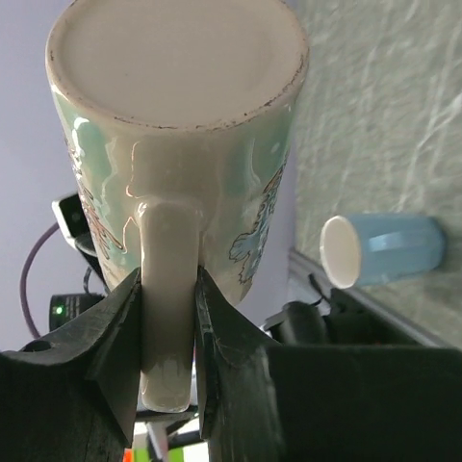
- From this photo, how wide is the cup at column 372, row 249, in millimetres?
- 76mm
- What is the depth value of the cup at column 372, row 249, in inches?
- 15.2in
